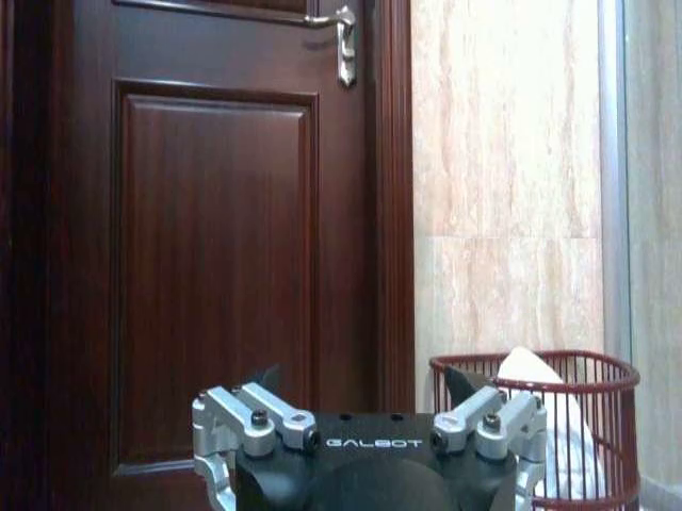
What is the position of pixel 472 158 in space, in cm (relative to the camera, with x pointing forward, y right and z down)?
(76.2, 27.4, -16.6)

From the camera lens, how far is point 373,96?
0.770 metres

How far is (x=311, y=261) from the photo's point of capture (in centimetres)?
78.1

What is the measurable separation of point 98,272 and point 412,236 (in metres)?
0.648

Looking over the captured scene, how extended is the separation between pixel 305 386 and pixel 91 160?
0.573 m

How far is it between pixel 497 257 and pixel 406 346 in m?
0.261

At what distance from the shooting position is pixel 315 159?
0.791 metres

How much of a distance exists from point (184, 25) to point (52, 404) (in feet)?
2.116

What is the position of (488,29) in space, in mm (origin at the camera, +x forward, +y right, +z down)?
(784, 319, -393)

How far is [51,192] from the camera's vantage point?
67.3 centimetres

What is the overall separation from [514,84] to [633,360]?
1.775 feet

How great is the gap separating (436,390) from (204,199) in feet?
1.872

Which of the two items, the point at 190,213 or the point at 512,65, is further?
the point at 512,65

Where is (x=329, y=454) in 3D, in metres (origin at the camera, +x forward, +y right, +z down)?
(0.124, -0.007, 0.054)

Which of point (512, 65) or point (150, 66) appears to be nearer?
point (150, 66)

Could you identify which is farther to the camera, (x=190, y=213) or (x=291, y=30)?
(x=291, y=30)

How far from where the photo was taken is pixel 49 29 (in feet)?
2.215

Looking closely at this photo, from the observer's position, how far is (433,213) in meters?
0.738

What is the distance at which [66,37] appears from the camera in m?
0.692

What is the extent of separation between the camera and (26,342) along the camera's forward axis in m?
0.620

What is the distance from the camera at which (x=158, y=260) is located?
718 mm
